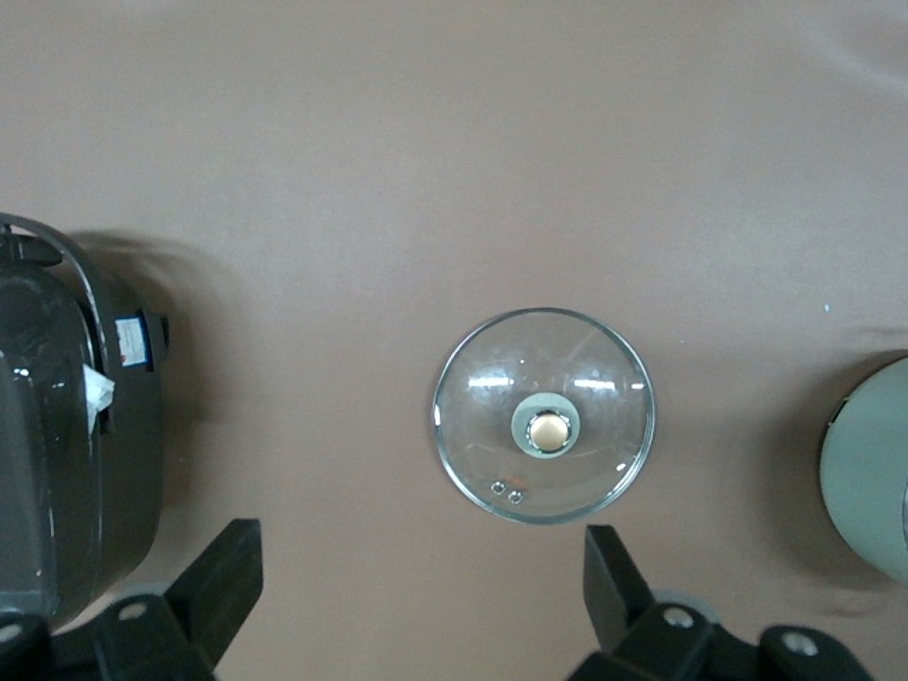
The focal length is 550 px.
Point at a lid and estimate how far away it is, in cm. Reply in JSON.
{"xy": [542, 416], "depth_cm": 54.4}
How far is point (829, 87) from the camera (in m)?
0.560
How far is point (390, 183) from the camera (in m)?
0.588
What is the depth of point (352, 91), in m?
0.580
